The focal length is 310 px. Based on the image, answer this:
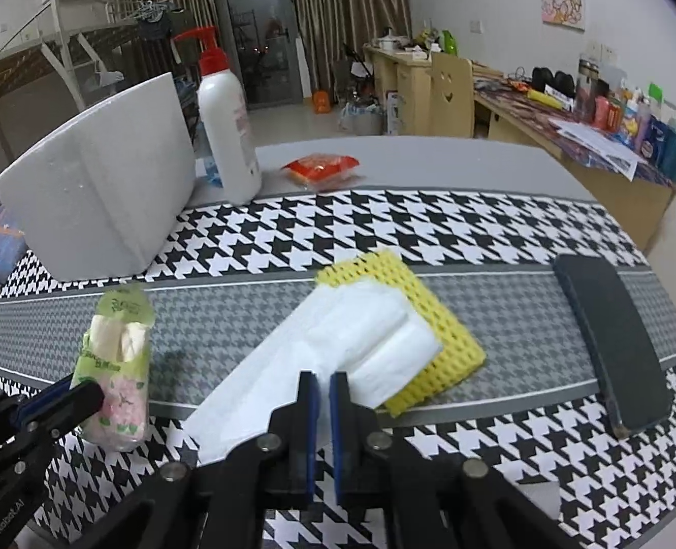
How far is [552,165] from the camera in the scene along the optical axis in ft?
1.262

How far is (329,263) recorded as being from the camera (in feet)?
0.809

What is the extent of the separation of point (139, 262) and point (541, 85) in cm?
129.2

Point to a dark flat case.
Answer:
(611, 341)

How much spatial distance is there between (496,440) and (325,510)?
0.329 ft

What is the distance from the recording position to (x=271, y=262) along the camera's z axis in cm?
25.4

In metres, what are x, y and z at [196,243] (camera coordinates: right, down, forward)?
(-0.138, -0.033, 0.283)

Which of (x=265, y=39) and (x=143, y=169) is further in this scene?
(x=265, y=39)

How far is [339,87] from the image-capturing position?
2.855 meters

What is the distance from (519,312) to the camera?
0.200 metres

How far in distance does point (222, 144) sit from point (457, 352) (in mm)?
271

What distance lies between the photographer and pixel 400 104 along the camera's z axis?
1.775 metres

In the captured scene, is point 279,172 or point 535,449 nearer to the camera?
point 535,449

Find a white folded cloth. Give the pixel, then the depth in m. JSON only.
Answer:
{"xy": [337, 341], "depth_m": 0.131}

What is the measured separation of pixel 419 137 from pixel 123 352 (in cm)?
45.9

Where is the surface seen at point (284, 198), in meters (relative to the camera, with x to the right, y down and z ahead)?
(-0.057, -0.082, 0.325)

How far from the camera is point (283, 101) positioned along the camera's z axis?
3.433 meters

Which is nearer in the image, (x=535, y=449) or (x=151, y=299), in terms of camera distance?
(x=535, y=449)

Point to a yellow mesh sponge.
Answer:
(444, 341)

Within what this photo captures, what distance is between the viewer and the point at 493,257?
0.794 ft
